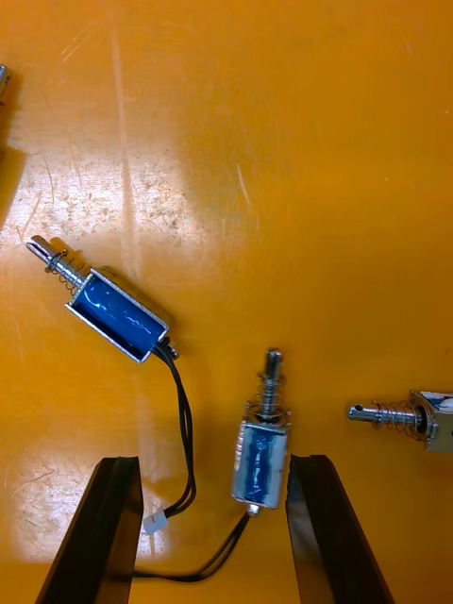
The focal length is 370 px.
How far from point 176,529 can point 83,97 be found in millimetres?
156

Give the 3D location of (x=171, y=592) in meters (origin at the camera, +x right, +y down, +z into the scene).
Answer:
(-0.018, 0.117, 0.143)

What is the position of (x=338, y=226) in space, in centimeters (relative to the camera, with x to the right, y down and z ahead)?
(3.9, -2.2, 12.0)

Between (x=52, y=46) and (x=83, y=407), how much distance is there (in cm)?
12.0

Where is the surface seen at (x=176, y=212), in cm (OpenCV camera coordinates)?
(-1.4, -2.6, 12.1)

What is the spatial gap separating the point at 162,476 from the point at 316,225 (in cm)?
10.5

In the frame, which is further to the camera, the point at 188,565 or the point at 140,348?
the point at 188,565

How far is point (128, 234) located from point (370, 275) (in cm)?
8.1

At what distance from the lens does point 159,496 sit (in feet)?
0.45

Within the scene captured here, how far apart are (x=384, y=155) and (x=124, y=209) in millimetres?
85

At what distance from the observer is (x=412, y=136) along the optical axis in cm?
11.5

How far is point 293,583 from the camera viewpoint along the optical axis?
0.461 ft

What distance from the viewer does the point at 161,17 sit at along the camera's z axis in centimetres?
11.3

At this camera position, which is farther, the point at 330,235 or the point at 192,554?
the point at 192,554

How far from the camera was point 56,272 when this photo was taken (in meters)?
0.12

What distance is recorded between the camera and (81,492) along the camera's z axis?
138 mm

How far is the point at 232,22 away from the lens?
112mm

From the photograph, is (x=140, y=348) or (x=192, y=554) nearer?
(x=140, y=348)

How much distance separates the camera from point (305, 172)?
0.12 metres

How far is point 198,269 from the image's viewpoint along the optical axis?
124 millimetres

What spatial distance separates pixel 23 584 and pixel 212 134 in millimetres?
184
